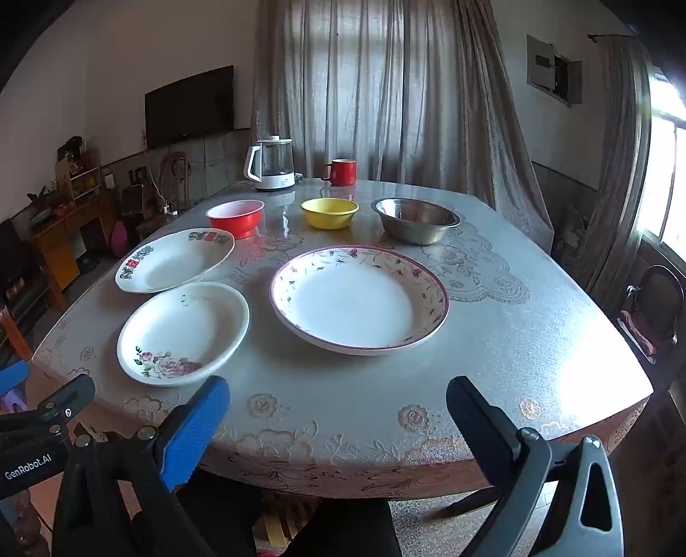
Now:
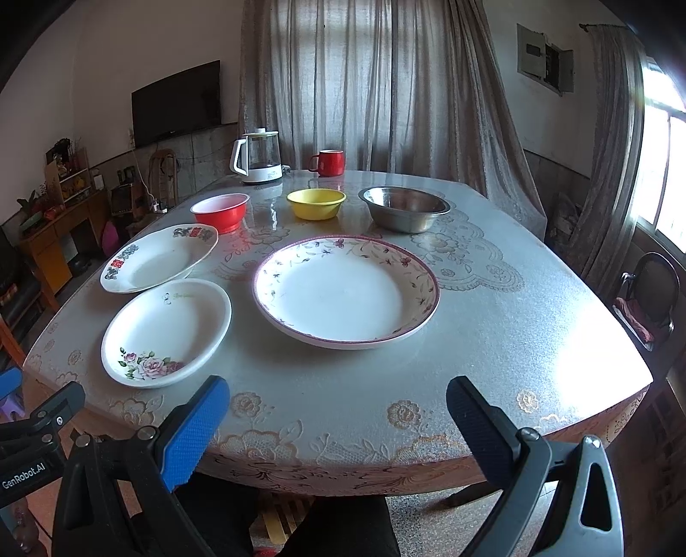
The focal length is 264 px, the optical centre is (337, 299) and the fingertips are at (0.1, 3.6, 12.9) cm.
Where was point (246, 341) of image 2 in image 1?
[263, 344]
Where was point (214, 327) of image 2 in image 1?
[232, 330]
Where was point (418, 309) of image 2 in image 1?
[428, 319]
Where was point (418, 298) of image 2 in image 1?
[428, 308]
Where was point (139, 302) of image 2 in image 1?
[155, 302]
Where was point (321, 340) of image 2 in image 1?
[337, 346]
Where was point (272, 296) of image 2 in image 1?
[288, 302]
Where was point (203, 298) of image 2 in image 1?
[221, 301]
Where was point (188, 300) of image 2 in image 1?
[206, 303]
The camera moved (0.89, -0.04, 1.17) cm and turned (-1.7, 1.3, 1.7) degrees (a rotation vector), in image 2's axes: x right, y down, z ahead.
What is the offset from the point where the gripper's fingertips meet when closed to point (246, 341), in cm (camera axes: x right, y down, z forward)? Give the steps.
Same point in image 1: (263, 344)
Lens distortion: too large to triangulate
Estimated depth: about 24.7 cm
Right of the camera: about -8.9 cm
Down from the camera: about 4.1 cm
Offset = (right, down, depth) - fingertips = (-8.9, 4.1, 24.7) - (0.1, 3.6, 12.9) = (-9.0, 0.5, 11.8) cm
Would the fingertips close on that exact spot? no
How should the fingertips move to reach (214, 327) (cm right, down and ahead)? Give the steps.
Same point in image 1: (232, 330)
Lens distortion: too large to triangulate
Estimated depth: about 23.9 cm
Right of the camera: about -12.1 cm
Down from the camera: about 2.8 cm
Offset = (right, down, depth) - fingertips = (-12.1, 2.8, 23.9) - (0.1, 3.6, 12.9) = (-12.2, -0.8, 11.0) cm
Would the fingertips close on that exact spot? no
